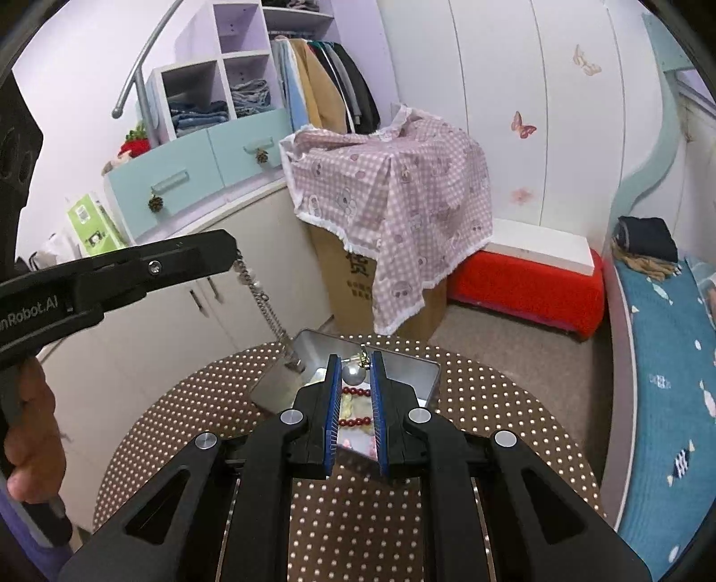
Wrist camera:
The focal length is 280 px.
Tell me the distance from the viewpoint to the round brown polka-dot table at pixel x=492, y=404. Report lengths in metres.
Maybe 0.236 metres.
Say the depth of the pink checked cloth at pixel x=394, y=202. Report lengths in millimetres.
Looks like 722 millimetres.
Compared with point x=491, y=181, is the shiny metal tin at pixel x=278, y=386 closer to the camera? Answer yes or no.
yes
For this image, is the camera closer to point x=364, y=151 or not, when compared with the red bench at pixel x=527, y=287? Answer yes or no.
yes
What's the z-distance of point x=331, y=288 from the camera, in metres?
The camera is 1.241 metres from point x=331, y=288.
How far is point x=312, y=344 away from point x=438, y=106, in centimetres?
About 135.2 centimetres.
